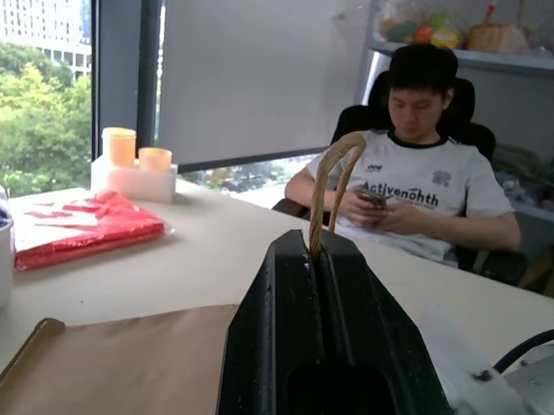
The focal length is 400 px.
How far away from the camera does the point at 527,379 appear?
19.5 cm

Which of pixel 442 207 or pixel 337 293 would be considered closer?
pixel 337 293

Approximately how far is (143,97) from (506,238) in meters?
0.991

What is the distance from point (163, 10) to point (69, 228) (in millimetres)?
693

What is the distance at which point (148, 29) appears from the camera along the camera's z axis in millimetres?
979

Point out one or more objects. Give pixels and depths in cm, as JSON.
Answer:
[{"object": "person", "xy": [416, 192], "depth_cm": 103.7}]

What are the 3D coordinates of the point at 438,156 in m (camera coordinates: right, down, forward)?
(0.426, -0.136, 1.053)

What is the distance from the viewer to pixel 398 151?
42.64 inches

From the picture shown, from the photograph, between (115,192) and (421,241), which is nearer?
(115,192)

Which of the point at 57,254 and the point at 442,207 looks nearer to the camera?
the point at 57,254

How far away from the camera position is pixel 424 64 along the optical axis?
3.299 feet

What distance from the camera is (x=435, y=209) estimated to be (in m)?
1.025

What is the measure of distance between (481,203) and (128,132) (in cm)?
85.9

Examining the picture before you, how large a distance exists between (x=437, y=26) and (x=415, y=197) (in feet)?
2.612

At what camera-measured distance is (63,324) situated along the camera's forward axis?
361 mm

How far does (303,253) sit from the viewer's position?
78 millimetres

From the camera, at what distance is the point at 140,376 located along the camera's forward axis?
1.036 ft

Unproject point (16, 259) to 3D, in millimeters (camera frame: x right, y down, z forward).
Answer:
(-295, 59, 433)
